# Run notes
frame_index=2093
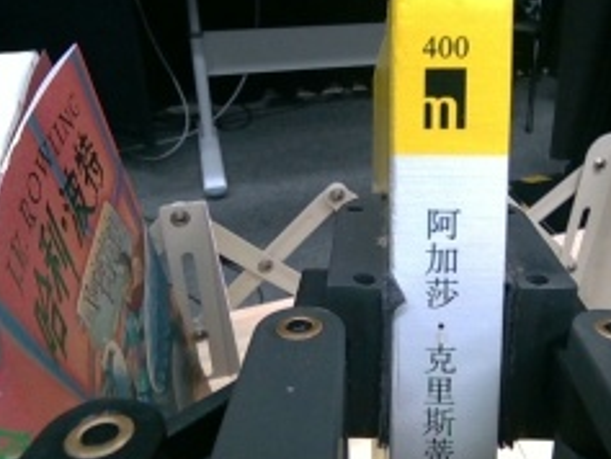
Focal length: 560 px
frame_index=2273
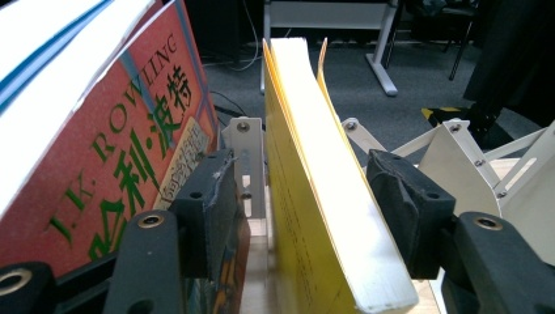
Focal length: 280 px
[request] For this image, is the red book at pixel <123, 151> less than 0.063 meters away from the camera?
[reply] No.
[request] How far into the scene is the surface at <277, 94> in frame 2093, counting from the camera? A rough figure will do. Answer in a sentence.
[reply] Measured from the camera, the surface at <277, 94> in frame 2093 is 2.28 meters away.
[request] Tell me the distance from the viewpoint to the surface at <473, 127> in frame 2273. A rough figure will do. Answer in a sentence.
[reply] Relative to the camera, the surface at <473, 127> in frame 2273 sits at a depth of 1.38 meters.
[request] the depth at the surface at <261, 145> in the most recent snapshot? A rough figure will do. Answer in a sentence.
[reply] The surface at <261, 145> in the most recent snapshot is at a depth of 0.22 meters.
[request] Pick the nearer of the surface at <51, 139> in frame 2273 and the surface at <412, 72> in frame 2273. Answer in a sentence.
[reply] Comparing the surface at <51, 139> in frame 2273 with the surface at <412, 72> in frame 2273, the nearer to the camera is the surface at <51, 139> in frame 2273.
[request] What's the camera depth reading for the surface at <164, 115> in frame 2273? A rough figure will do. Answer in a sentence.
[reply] The distance from the camera to the surface at <164, 115> in frame 2273 is 0.13 meters.
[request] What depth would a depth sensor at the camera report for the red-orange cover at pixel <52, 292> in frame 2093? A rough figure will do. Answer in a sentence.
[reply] The distance between the lens and the red-orange cover at pixel <52, 292> in frame 2093 is 0.16 meters.
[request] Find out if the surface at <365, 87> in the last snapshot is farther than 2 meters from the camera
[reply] No.
